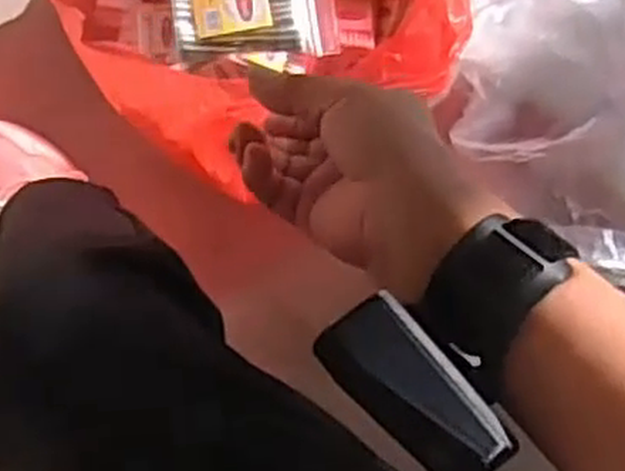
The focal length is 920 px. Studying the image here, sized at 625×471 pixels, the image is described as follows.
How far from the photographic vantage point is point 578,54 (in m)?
0.72

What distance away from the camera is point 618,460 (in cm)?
30.8

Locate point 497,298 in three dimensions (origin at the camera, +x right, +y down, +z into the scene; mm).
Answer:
(63, 21, 325)

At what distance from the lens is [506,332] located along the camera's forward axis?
32.5 cm

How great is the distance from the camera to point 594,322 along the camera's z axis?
1.034ft

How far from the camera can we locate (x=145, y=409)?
36.7cm

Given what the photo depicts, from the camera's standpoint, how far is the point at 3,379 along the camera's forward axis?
397mm

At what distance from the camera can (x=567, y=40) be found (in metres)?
0.73

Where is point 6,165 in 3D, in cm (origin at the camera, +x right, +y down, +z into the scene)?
(-27.4, -6.2, 80.1)

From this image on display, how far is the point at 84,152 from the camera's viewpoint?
2.899 feet

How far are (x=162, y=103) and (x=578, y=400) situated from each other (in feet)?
1.76

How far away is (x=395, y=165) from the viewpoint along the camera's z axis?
359mm

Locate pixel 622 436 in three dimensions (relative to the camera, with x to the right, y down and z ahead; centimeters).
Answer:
(9.6, 6.2, 30.5)
